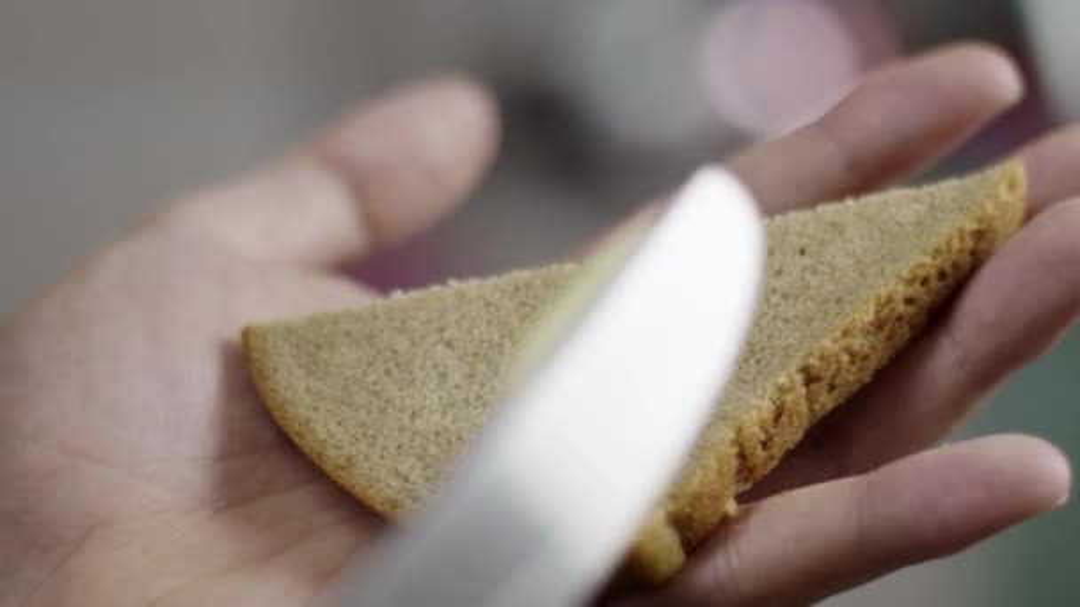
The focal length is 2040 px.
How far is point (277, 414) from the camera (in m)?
0.333
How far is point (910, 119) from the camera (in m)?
0.359
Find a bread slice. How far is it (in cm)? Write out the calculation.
Location: (777, 393)
Endpoints: (281, 425), (1016, 228)
Apparent size = √((1016 - 281)² + (425 - 228)²) = 761 px
Real size ≈ 12.0 cm
Depth = focal length · real size / apparent size = 2040 · 12.0 / 761 = 32.2 cm
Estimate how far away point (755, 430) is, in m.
0.298
